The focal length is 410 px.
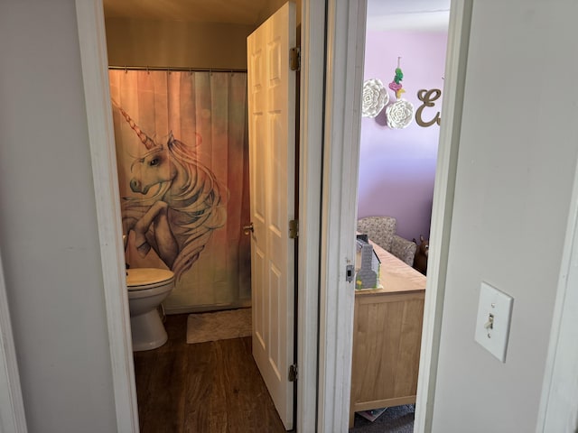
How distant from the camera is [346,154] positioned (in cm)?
157

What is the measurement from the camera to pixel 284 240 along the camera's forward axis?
1896mm

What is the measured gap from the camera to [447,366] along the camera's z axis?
33.5 inches

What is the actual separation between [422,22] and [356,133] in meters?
2.23

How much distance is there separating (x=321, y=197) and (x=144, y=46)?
215 centimetres

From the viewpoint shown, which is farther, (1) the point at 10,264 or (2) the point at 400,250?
(2) the point at 400,250

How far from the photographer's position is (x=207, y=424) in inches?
83.6

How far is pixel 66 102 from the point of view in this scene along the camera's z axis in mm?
1333

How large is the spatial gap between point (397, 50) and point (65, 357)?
3.45 metres

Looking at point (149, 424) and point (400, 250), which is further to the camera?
point (400, 250)

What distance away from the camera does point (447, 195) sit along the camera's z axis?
2.66ft

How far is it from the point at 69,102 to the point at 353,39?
0.99 meters

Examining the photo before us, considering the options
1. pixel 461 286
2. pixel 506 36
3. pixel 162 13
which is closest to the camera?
pixel 506 36

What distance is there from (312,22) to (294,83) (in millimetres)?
250

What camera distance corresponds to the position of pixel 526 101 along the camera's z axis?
2.07ft

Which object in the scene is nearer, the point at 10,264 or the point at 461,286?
the point at 461,286

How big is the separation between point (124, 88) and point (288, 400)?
2353 millimetres

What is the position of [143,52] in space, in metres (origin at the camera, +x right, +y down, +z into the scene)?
(-1.07, -1.21, 3.05)

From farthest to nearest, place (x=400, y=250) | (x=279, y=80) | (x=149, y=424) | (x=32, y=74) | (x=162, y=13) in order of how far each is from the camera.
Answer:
(x=400, y=250), (x=162, y=13), (x=149, y=424), (x=279, y=80), (x=32, y=74)

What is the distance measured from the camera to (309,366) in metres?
1.86

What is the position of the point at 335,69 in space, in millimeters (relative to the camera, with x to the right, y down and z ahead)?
(168, -534, 1497)

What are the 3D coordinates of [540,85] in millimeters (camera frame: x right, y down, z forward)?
(368, -192, 606)

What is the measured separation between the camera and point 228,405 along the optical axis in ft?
7.45
